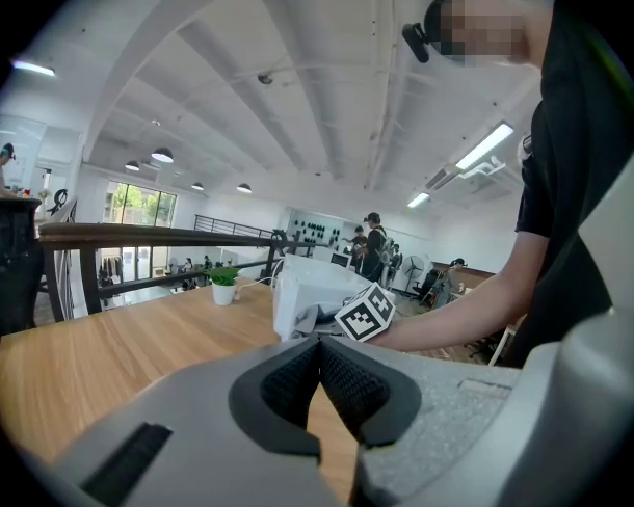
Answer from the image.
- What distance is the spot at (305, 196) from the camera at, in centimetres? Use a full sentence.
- Looking through the camera, the spot at (305, 196) is about 535.0 centimetres away.
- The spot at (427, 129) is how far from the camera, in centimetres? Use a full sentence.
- The spot at (427, 129) sits 196.6 centimetres from the camera.
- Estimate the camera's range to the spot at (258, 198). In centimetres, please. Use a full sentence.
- From where the picture was taken, the spot at (258, 198) is about 559.6 centimetres away.
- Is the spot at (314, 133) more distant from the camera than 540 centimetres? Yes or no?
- no
